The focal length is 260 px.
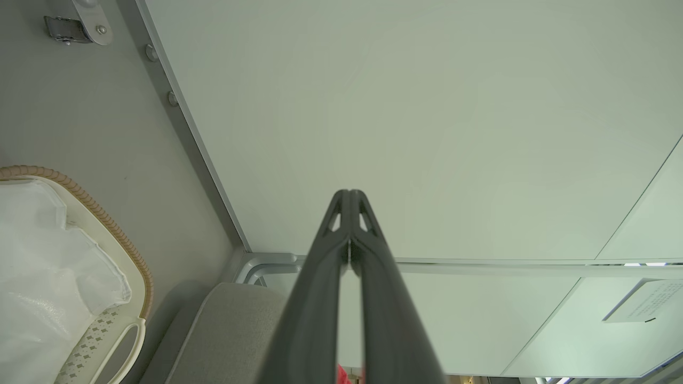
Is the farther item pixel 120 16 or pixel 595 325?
pixel 595 325

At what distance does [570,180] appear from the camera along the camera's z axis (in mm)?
595

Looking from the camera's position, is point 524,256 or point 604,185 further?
point 524,256

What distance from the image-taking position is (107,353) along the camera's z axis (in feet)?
1.211

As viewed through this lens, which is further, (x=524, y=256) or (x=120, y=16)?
(x=524, y=256)

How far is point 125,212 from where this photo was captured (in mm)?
514

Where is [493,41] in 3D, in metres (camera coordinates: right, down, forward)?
(0.268, -0.252, 0.452)

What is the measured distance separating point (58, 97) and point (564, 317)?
1451 mm

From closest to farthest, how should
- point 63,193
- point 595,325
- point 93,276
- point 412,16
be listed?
point 63,193 < point 93,276 < point 412,16 < point 595,325

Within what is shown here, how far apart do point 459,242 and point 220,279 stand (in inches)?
29.33

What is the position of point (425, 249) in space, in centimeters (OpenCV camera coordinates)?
(25.5, 19.9, 79.3)

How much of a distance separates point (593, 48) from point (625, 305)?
862 millimetres

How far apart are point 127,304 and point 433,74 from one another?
0.664 m

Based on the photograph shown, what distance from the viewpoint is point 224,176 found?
694 mm

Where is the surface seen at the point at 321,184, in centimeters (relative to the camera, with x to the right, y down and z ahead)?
(-5.2, 0.0, 68.2)

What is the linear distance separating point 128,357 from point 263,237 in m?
0.470

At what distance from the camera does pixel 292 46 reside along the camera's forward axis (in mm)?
495

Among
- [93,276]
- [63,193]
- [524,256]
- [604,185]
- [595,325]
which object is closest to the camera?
[63,193]

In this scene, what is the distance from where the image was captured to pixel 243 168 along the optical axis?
0.676m

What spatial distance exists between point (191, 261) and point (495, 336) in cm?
112.7

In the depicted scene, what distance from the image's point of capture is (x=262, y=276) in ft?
3.004

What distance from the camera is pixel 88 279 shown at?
1.227ft

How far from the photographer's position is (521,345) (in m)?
1.025
